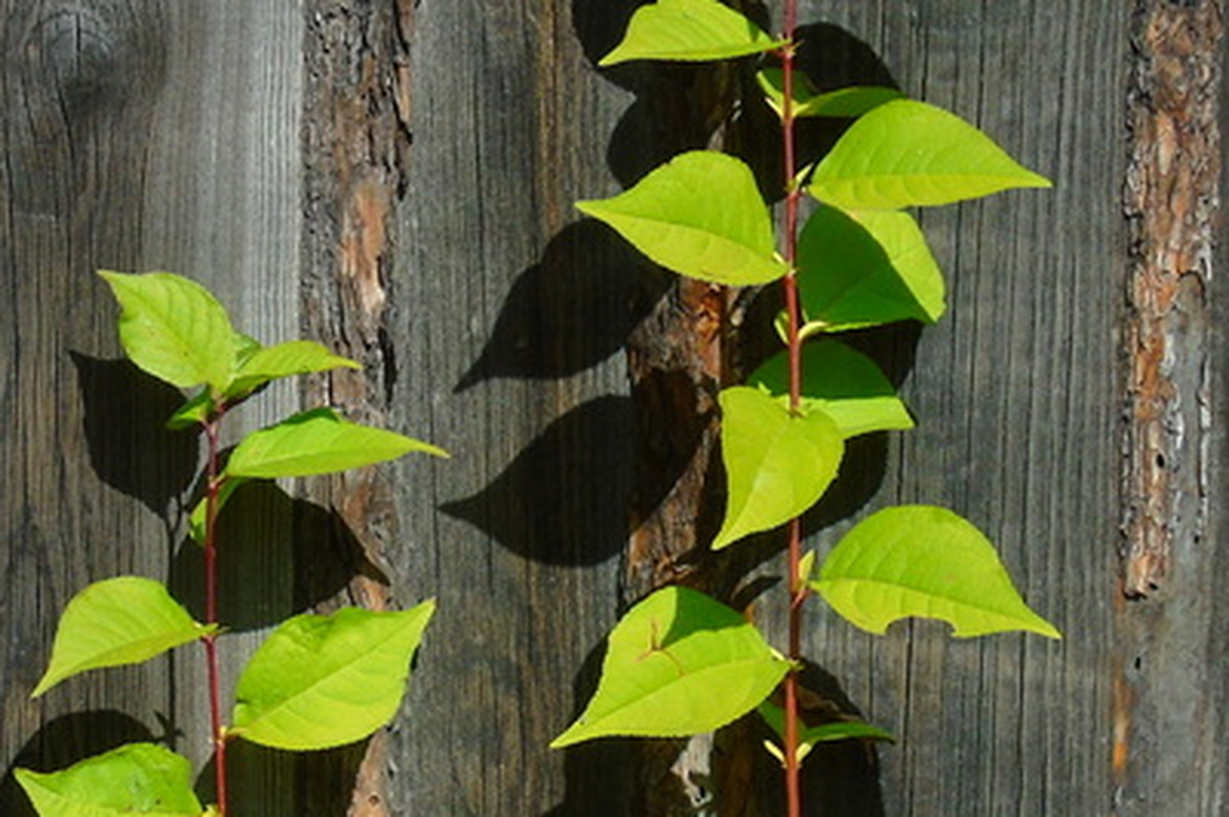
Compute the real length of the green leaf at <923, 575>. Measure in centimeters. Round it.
Approx. 7cm
